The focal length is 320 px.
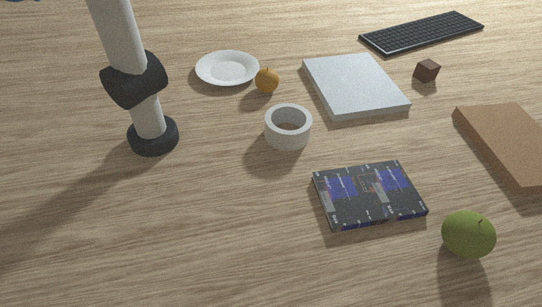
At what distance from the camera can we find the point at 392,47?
955 millimetres

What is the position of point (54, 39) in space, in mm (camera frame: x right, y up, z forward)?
(-649, 341, 958)

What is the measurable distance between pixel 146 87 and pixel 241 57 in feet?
1.321

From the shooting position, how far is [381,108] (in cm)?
75.4

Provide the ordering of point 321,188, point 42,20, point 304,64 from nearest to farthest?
point 321,188 < point 304,64 < point 42,20

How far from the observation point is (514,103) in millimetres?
770

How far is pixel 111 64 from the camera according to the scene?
20.76 inches

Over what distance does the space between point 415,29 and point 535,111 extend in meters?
0.424

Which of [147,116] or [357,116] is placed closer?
[147,116]

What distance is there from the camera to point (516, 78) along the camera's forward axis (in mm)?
894

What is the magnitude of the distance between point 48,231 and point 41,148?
21.4cm

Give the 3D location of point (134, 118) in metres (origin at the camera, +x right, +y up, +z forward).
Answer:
(-0.259, 0.066, 0.607)

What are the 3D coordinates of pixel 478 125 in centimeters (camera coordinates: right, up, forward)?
(46.2, 6.3, 71.4)

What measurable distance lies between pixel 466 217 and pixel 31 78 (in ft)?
3.352

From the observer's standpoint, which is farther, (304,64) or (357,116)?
(304,64)

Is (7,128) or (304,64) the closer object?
(7,128)

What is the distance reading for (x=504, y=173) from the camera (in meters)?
0.635

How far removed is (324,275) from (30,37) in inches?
42.22

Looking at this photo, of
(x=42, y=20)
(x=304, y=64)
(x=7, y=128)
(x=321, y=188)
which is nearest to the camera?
(x=321, y=188)

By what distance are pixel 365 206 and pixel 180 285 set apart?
33.7 cm

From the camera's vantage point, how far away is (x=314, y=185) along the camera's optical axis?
621mm

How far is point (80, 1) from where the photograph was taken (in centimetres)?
113.5

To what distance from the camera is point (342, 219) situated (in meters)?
0.555
